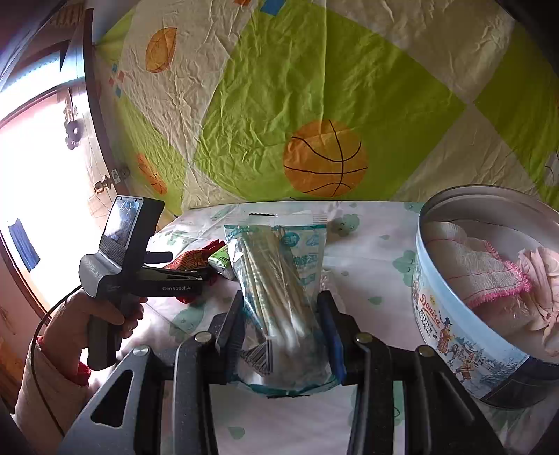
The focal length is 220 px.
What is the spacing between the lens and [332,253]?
27.1 cm

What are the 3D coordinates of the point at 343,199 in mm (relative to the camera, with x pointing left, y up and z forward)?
(-116, 78, 386)

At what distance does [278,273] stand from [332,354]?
0.05 m

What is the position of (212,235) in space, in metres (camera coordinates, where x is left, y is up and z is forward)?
(0.138, 0.012, 0.414)

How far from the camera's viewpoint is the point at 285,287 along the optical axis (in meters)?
0.11

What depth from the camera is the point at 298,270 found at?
4.69 inches

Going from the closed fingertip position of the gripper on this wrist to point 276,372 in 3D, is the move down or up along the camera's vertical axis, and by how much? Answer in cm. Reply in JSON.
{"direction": "down", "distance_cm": 2.2}

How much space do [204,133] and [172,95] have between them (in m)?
0.14

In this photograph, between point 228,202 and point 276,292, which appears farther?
point 228,202

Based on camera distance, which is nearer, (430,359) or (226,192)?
(430,359)

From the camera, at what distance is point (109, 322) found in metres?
0.15

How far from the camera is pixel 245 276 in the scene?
0.12m

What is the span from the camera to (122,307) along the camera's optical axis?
0.543 feet

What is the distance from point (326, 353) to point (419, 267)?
11.7 cm

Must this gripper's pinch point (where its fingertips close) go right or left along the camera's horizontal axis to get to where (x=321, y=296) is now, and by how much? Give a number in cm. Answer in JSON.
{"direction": "right", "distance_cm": 2.0}

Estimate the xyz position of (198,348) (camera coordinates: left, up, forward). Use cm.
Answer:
(3.2, -4.1, 7.0)

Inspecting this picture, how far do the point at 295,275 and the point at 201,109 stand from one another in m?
0.41

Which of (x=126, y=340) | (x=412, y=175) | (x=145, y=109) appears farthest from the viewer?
(x=145, y=109)

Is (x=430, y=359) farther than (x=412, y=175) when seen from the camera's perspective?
No

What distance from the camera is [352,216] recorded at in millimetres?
336

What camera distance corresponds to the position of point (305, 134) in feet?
1.03

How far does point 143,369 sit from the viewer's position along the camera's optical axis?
54mm

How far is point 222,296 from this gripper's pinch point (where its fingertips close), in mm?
149

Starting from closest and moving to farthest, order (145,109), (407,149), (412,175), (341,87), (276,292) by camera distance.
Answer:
(276,292), (341,87), (407,149), (412,175), (145,109)

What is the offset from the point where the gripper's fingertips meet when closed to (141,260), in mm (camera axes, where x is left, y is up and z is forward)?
(145, 17, 57)

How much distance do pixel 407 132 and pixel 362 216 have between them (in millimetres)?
155

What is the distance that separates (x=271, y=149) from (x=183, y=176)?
288 millimetres
